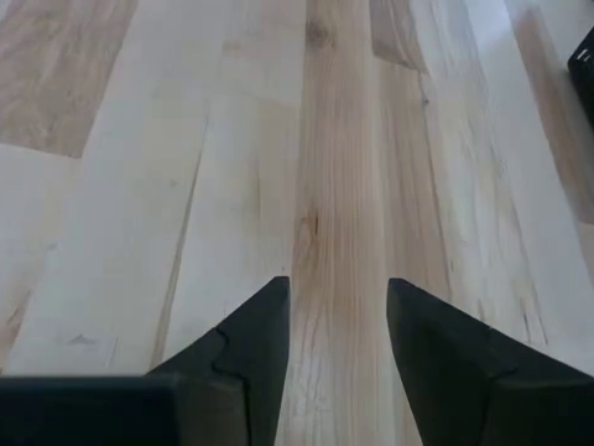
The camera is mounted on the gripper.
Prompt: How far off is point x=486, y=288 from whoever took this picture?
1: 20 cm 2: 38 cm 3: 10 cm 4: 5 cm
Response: 1

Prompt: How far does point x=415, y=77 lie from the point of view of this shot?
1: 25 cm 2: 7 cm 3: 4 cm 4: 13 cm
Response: 1

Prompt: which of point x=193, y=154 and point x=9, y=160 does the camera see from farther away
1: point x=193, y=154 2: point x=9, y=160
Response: 1

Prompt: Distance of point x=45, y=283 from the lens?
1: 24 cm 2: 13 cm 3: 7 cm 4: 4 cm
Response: 2

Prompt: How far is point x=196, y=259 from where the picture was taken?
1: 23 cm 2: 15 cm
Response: 2

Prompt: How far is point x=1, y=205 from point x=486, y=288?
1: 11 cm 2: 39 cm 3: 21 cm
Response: 3

